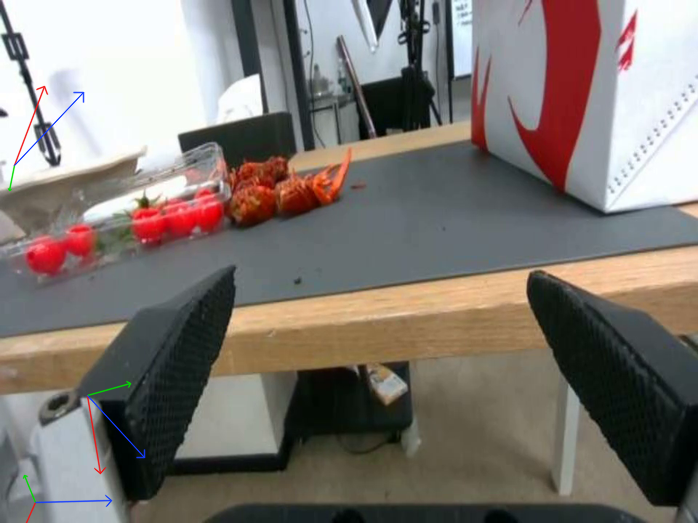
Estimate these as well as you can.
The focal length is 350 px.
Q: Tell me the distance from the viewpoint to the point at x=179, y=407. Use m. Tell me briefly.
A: Its depth is about 0.085 metres.
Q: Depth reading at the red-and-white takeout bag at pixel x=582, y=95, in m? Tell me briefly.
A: I'd say 0.231 metres.
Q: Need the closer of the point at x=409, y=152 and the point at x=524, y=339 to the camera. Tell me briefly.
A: The point at x=524, y=339 is closest.
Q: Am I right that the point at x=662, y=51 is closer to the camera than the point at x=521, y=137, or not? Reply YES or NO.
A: YES.
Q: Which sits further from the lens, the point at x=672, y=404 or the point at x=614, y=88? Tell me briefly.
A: The point at x=614, y=88 is the more distant one.
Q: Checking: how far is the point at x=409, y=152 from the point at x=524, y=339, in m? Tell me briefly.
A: Looks like 0.416 metres.
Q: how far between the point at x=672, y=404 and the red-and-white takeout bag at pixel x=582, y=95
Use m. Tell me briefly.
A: Somewhere around 0.214 metres.
